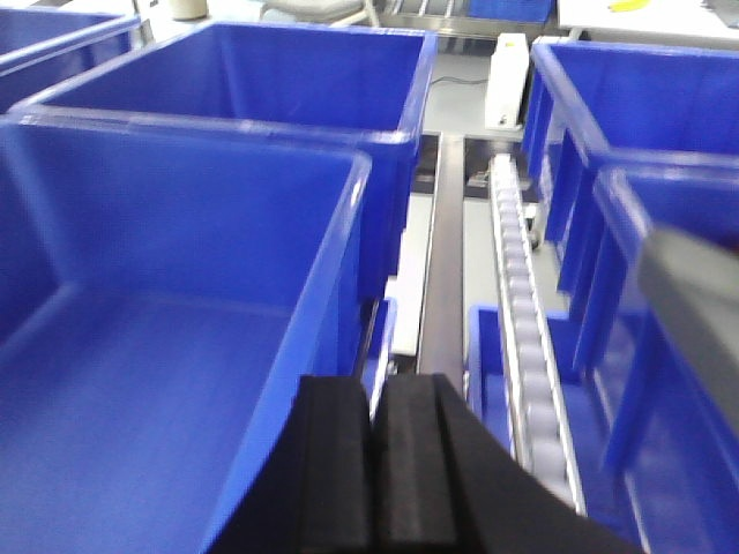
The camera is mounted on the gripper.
The large bin at column 174, row 290 is how far from point column 72, row 174? -> 13.2 centimetres.
Point column 187, row 226 is how far from point column 549, row 207? -> 43.2 centimetres.
Point column 706, row 189 is how far from point column 269, row 299? -> 37.0 centimetres.
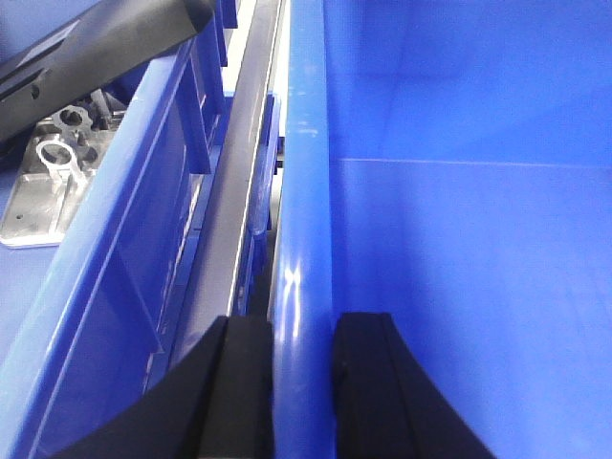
Point column 552, row 393 is how far from the grey rail at column 239, row 162? -> 29.1 centimetres.
The blue bin at column 459, row 240 is how far from point column 325, row 267? -> 23.2 centimetres.
Point column 47, row 299 is how far from point column 510, row 54? -> 27.4 centimetres.
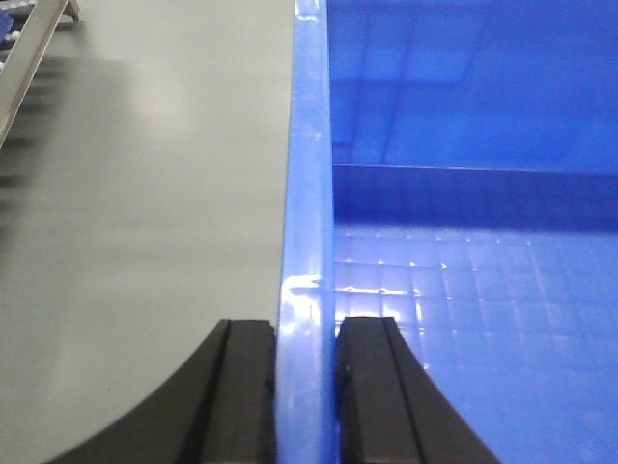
The blue bin at column 308, row 145 is how far from point column 392, row 423? -> 7.7 centimetres.
Point column 165, row 427 is how far from point column 201, row 383? -> 1.2 centimetres.
Point column 544, row 442 is how far from point column 257, row 408? -> 23.3 centimetres.
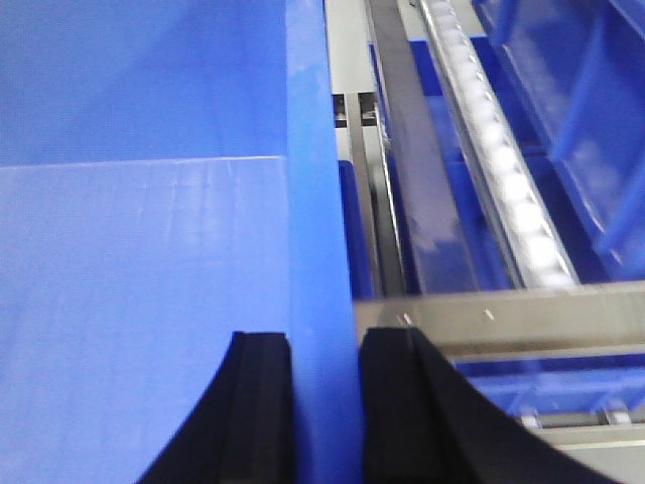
Point column 185, row 95 is how far from the roller track at column 494, row 162? -> 28.4 centimetres.
Point column 30, row 281 is how far from point column 134, row 419? -> 11.0 centimetres.
Point column 27, row 308 is how far from point column 249, row 32? -> 19.9 centimetres.
